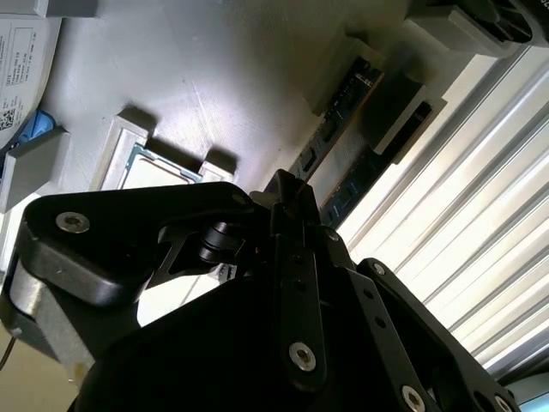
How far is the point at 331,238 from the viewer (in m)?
0.117

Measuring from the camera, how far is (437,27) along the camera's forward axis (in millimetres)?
137

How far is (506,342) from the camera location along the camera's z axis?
0.274m

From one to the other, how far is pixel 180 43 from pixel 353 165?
0.347ft

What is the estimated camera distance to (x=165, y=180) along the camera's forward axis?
0.177 metres

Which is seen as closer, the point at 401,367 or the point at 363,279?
the point at 401,367

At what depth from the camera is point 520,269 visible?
0.768ft

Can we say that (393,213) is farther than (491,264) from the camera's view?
No

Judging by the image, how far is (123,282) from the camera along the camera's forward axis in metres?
0.067

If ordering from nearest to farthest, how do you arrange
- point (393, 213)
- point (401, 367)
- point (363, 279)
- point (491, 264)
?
point (401, 367), point (363, 279), point (393, 213), point (491, 264)

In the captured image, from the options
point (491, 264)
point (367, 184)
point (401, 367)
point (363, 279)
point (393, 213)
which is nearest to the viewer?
point (401, 367)

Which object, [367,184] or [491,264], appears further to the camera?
[491,264]

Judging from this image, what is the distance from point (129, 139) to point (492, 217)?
0.717 ft

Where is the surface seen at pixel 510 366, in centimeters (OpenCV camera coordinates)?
(20.5, 13.9, 29.0)

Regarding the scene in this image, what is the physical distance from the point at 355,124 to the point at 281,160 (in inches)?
1.68

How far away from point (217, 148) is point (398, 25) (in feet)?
0.343

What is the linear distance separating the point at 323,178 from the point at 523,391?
25.3 centimetres

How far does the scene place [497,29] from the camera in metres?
0.114

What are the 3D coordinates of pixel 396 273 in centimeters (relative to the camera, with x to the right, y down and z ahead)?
(8.5, 4.7, 23.4)

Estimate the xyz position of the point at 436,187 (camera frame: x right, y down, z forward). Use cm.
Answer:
(9.7, -1.1, 20.1)

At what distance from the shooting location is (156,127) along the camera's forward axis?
17.4 cm

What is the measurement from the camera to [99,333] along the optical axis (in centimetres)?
6.4
